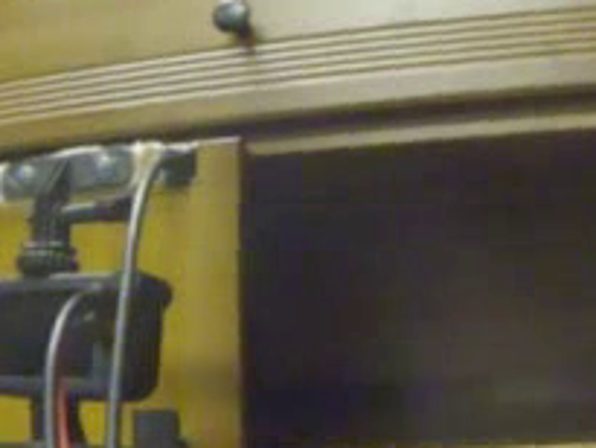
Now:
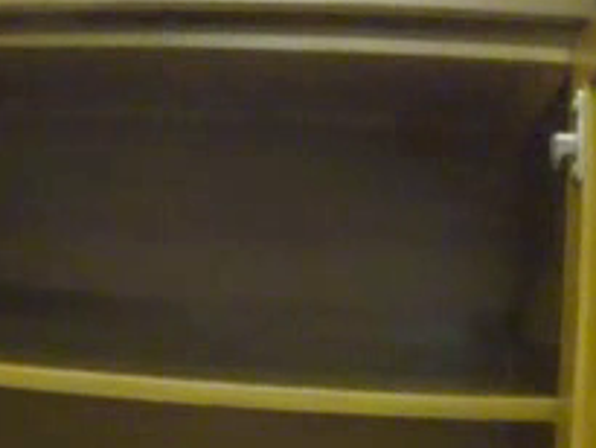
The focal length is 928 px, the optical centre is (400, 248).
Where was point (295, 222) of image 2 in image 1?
[441, 298]
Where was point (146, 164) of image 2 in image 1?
[295, 257]
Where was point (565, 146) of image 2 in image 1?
out of view
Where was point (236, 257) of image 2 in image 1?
[390, 336]
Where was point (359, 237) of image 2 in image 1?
[502, 305]
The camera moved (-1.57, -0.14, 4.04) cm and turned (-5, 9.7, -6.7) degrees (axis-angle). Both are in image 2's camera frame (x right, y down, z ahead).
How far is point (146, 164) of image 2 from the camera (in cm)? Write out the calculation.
Match in image 1: (295, 257)
Lens distortion: too large to triangulate
Depth by eye ≈ 72.2 cm
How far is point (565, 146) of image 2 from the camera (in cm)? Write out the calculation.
Match in image 1: out of view, so can't triangulate
Depth by eye ≈ 45.5 cm
